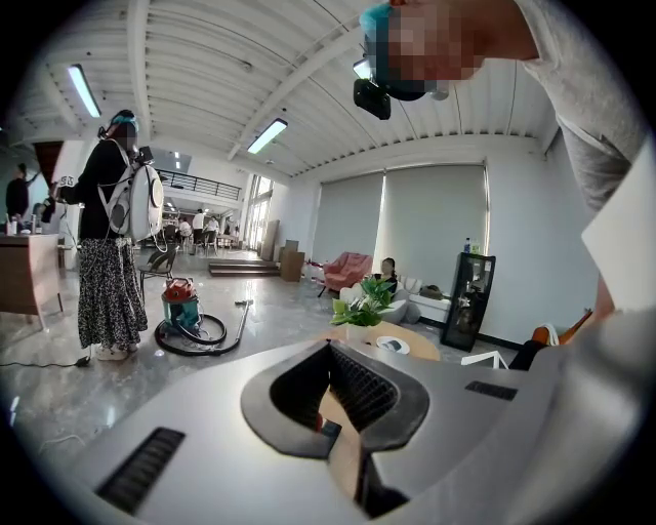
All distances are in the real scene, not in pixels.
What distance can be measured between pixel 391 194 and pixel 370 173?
69.3cm

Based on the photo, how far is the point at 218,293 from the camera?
200.8 cm

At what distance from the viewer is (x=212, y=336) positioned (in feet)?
3.54

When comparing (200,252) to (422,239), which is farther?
(200,252)

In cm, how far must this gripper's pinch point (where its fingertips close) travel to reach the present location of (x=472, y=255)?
195.9

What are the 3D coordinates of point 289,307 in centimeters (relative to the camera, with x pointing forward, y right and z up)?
(209.2, -52.1, -59.0)

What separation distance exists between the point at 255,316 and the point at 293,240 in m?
2.81

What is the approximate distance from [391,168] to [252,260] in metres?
3.91

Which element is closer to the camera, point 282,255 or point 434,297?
point 434,297

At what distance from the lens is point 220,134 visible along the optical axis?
210.9 cm

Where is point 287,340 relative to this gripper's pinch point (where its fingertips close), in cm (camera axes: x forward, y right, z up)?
(120.2, -36.8, -64.2)

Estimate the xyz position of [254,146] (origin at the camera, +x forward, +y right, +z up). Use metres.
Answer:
(2.190, -1.269, 2.091)

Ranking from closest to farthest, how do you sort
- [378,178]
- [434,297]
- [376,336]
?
1. [376,336]
2. [434,297]
3. [378,178]

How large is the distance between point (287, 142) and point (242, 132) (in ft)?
2.88

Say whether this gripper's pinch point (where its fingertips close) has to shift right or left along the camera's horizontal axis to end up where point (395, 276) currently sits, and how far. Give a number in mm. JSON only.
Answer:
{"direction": "right", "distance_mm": 1072}

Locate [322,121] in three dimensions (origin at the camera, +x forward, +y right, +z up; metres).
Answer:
(1.940, -0.073, 2.275)

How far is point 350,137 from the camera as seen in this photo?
89.91 inches

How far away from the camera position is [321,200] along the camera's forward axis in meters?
3.76

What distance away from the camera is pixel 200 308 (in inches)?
57.83

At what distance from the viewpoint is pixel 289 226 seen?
14.058 ft

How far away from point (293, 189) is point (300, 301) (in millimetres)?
3369

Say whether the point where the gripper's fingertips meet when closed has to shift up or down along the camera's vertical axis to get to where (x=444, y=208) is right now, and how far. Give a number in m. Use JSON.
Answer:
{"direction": "up", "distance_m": 0.931}

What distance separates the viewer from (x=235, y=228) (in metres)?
4.50

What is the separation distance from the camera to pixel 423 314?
6.726 feet

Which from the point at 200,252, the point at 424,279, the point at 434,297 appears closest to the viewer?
the point at 434,297

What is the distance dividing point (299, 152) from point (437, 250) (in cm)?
328.6

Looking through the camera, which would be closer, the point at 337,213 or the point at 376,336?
the point at 376,336
